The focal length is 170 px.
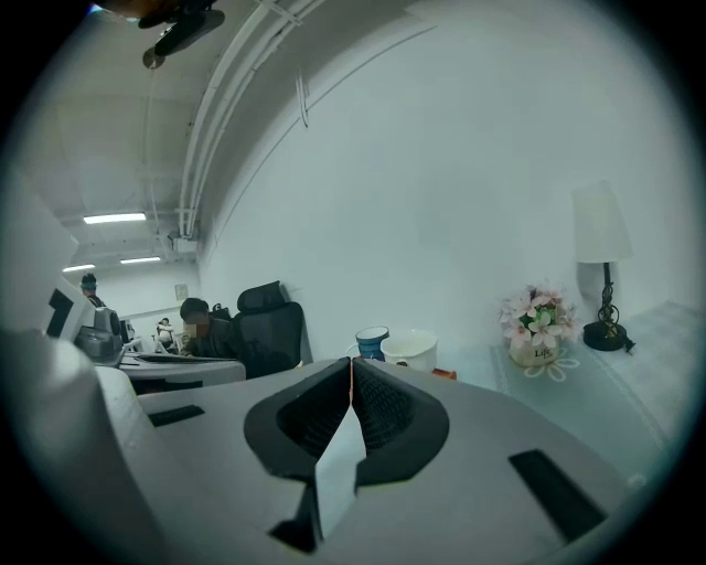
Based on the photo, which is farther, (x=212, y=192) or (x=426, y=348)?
(x=212, y=192)

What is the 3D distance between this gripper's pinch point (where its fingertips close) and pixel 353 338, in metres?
0.639

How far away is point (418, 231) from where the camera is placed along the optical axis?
0.496 m

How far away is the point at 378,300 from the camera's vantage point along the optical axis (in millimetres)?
616

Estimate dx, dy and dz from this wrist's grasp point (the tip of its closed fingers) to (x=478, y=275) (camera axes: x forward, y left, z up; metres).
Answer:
(0.301, -0.361, 0.068)

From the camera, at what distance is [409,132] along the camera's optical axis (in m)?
0.453

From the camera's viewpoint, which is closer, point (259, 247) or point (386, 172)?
point (386, 172)

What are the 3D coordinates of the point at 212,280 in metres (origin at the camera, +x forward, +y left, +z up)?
(2.469, 2.510, -0.003)

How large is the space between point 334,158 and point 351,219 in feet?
1.048

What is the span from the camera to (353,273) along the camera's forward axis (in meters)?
0.672

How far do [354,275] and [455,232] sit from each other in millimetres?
393

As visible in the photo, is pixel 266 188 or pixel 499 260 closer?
pixel 499 260

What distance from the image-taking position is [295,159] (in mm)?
833

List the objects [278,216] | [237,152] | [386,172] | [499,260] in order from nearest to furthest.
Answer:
1. [499,260]
2. [386,172]
3. [278,216]
4. [237,152]

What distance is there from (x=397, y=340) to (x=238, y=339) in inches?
44.32

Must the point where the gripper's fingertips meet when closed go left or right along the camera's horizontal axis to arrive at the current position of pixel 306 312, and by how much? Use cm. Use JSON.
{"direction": "left", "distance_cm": 25.3}

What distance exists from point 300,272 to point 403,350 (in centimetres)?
74.1

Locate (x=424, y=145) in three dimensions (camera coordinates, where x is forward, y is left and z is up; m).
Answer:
(0.436, -0.234, 0.446)

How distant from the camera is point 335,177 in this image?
2.190 feet

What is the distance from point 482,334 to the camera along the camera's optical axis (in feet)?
1.351

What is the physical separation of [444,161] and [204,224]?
408.4 cm

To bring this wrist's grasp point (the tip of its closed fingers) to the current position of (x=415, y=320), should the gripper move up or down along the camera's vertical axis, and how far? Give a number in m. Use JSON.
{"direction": "down", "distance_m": 0.082}

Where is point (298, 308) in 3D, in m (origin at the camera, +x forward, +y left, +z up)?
(0.935, 0.317, -0.161)

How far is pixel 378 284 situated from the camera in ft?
1.994

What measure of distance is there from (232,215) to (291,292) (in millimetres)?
1417

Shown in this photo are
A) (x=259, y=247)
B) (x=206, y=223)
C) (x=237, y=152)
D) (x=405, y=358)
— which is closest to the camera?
(x=405, y=358)

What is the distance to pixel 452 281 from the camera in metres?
0.454
